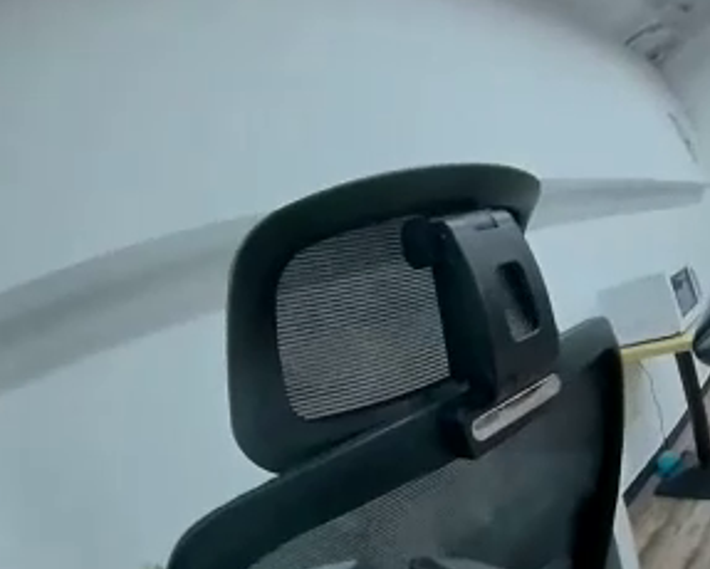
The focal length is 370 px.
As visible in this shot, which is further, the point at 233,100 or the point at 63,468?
the point at 233,100

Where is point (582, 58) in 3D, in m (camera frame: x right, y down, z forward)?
(1.472, -1.623, 2.223)

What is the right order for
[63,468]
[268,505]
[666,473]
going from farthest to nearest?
[666,473] > [63,468] > [268,505]

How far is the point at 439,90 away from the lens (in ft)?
4.527

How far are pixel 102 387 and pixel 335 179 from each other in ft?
2.527

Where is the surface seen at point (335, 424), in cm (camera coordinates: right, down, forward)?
(-1.4, 9.4, 24.0)

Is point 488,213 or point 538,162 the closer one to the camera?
point 488,213

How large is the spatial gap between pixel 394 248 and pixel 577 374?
9.80 inches

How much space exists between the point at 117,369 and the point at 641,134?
125.57 inches

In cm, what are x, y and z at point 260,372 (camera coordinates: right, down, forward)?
(-6.4, 5.7, 24.4)

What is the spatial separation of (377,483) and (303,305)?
0.124 meters

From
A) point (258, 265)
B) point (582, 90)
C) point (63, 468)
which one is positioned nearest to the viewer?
point (258, 265)

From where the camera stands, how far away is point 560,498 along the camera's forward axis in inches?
13.19

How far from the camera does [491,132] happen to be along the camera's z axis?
4.627 feet

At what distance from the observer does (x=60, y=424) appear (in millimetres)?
679

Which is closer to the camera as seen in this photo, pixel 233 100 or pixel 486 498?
pixel 486 498

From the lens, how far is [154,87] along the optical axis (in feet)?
3.131

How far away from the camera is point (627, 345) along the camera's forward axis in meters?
1.259

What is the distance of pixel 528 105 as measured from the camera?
162.0 cm

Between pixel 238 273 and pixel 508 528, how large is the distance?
0.330 meters

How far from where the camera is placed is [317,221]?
0.755ft

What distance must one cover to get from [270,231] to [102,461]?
0.793 meters

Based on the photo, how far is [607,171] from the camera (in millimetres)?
1756
